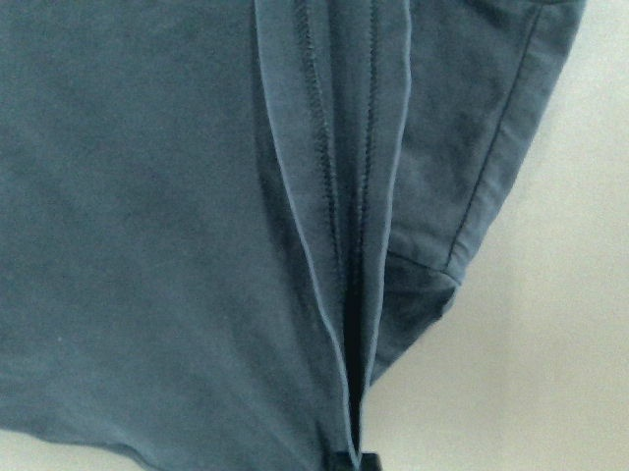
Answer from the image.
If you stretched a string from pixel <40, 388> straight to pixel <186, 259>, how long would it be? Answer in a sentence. Between pixel <40, 388> and pixel <186, 259>, the distance is 0.086 meters.
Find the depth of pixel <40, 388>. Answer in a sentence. In this image, the depth of pixel <40, 388> is roughly 0.198 meters.
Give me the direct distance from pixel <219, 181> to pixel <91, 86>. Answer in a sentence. A string stretched from pixel <219, 181> to pixel <91, 86> would measure 0.072 meters.
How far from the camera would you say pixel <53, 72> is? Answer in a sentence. The camera sees pixel <53, 72> at a depth of 0.201 meters.
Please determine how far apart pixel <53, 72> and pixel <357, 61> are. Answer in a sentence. As the crow flies, pixel <53, 72> to pixel <357, 61> is 0.135 meters.
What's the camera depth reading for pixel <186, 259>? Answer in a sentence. In camera coordinates, pixel <186, 259> has a depth of 0.196 meters.
